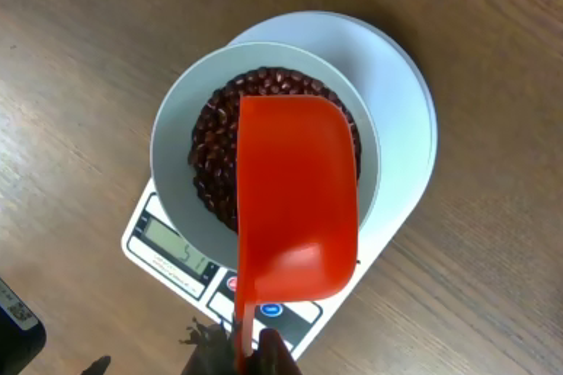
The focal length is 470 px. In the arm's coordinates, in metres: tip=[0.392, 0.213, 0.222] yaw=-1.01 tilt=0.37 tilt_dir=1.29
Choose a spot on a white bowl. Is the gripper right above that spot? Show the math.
White bowl: pixel (176, 135)
Where the gripper would land: (339, 179)
Offset right in the image ≈ -0.085 m
Offset up in the image ≈ 0.031 m
Image right, in the arm's axes = (cos(yaw), sin(yaw)) = (cos(-1.01), sin(-1.01)) = (0.532, -0.847)
Image up, in the arm's axes = (-sin(yaw), cos(yaw)) = (0.847, 0.532)
Move = offset right × image right + offset up × image up = -0.085 × (0.532, -0.847) + 0.031 × (0.847, 0.532) = (-0.019, 0.088) m
Target = tip + move = (0.392, 0.213) + (-0.019, 0.088) = (0.373, 0.301) m
Length of the move = √((-0.019)² + 0.088²) = 0.090 m
Lined up (within 0.02 m)? 0.090 ≥ 0.02, so no
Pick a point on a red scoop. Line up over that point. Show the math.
Red scoop: pixel (290, 194)
Where the gripper would land: (339, 179)
Offset right in the image ≈ 0.005 m, ignoring height (the point only appears left of the landing spot because of the viewpoint)
Offset up in the image ≈ 0.030 m, ignoring height (the point only appears below the landing spot because of the viewpoint)
Image right, in the arm's axes = (cos(yaw), sin(yaw)) = (cos(-1.01), sin(-1.01)) = (0.532, -0.847)
Image up, in the arm's axes = (-sin(yaw), cos(yaw)) = (0.847, 0.532)
Move = offset right × image right + offset up × image up = 0.005 × (0.532, -0.847) + 0.030 × (0.847, 0.532) = (0.028, 0.012) m
Target = tip + move = (0.392, 0.213) + (0.028, 0.012) = (0.420, 0.225) m
Length of the move = √(0.028² + 0.012²) = 0.030 m
Lined up before the move (within 0.02 m)? 0.030 ≥ 0.02, so no
